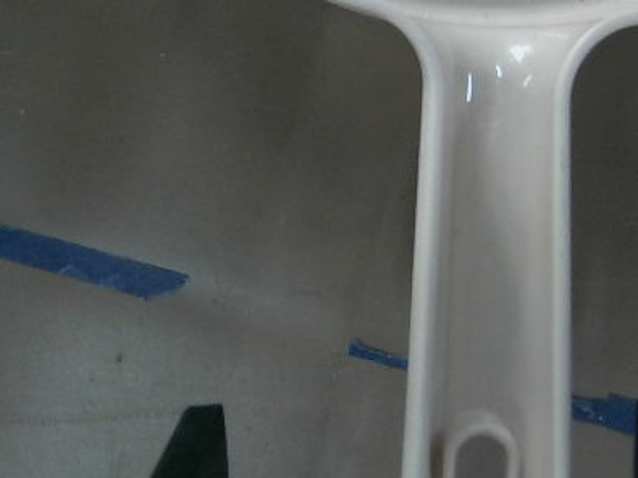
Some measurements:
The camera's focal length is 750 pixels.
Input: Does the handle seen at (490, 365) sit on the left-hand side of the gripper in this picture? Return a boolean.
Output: False
